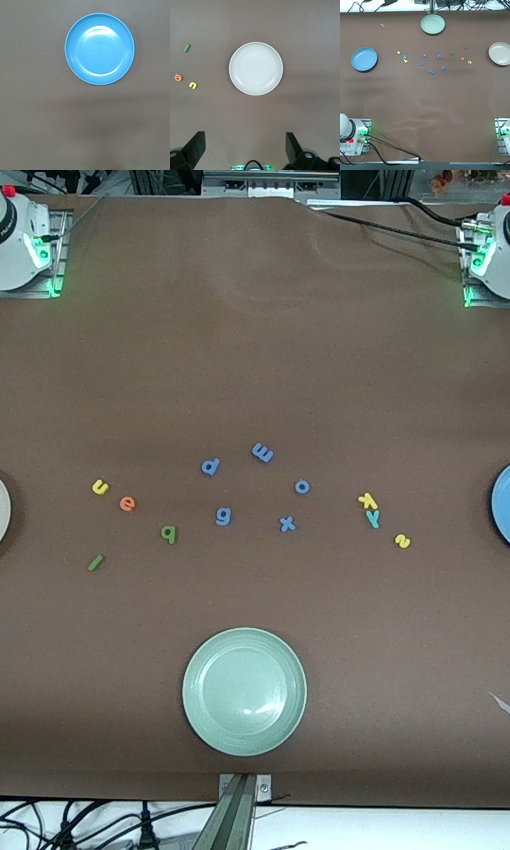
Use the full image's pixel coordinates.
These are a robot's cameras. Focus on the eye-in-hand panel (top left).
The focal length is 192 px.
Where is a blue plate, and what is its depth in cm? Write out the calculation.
Pixel: (100, 48)
Edge pixels: (99, 13), (99, 85)
Apparent span = 85 - 13 = 72 px
Actual span: about 19.7 cm
Depth = focal length * actual span / apparent span = 192 * 19.7 / 72 = 52.5 cm
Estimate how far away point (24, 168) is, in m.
0.685
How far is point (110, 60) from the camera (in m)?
0.563
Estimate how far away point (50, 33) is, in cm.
54.8
